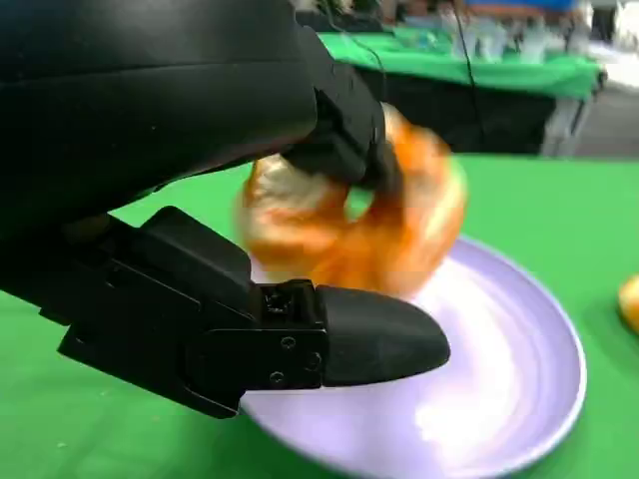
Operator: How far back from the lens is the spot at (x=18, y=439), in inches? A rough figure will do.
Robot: 7
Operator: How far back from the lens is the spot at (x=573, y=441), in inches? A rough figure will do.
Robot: 7
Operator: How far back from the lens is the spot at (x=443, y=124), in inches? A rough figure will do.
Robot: 34
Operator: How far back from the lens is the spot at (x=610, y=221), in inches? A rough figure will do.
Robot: 15
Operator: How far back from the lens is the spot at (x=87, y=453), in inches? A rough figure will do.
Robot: 7
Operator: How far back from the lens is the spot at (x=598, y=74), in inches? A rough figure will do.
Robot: 32
